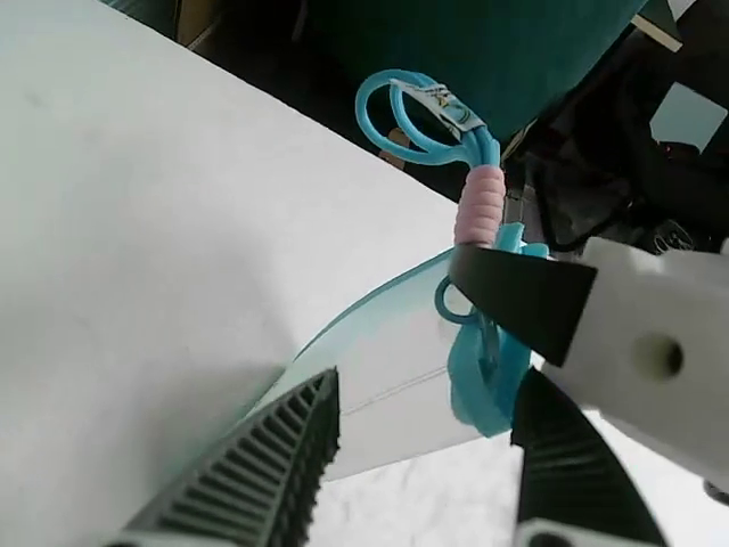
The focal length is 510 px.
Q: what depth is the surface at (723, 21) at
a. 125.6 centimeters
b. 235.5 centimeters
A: a
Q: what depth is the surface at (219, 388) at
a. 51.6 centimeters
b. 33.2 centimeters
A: b
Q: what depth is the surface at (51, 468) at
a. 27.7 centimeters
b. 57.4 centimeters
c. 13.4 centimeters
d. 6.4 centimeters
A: a
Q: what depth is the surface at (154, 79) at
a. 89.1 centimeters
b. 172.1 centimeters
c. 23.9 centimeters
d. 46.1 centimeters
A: d
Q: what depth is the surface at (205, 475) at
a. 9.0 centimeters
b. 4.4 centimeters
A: a
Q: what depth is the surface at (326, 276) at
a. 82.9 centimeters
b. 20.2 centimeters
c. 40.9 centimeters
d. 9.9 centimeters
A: c
